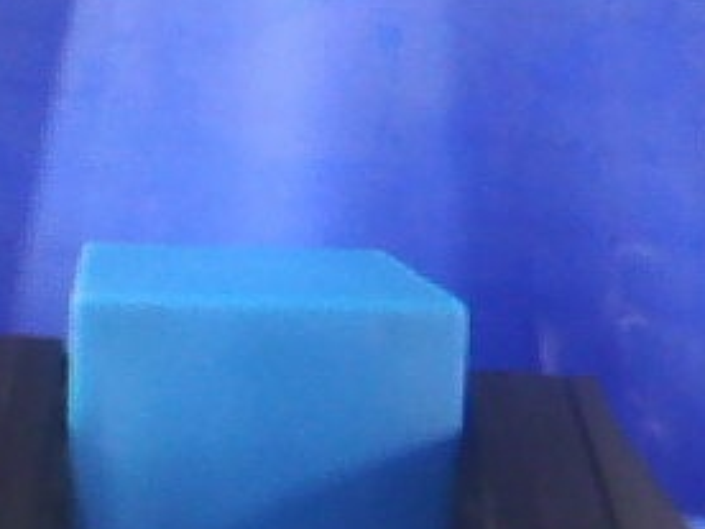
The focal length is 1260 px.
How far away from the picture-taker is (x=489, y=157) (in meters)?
0.42

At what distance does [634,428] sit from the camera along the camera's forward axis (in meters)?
0.37

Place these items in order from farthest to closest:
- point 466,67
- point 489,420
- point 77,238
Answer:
point 466,67 → point 77,238 → point 489,420

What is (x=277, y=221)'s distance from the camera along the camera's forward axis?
0.39 m

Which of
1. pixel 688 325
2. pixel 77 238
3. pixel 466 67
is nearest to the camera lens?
pixel 77 238

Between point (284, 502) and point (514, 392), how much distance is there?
0.82 inches

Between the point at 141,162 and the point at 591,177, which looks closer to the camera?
the point at 141,162

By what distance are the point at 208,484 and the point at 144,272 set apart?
0.02 metres

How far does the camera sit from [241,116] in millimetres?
404

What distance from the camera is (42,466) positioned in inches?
3.61

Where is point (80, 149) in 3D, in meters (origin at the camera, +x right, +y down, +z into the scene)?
(-0.084, -0.035, 0.384)

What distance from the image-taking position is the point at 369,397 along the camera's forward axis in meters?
0.10

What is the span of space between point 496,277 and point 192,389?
11.68 inches

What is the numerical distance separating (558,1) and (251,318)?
38.5cm

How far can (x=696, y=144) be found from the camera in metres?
0.43

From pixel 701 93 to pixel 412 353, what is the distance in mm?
371

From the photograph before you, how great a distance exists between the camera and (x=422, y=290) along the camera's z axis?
105 mm

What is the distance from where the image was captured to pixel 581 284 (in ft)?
1.30

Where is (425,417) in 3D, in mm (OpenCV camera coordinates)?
(6, 12, 103)

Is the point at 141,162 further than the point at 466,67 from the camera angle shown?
No

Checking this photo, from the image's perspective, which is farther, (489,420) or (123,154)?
(123,154)

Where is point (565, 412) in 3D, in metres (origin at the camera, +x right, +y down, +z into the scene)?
(0.017, 0.012, 0.104)

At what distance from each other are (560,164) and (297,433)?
1.078 ft
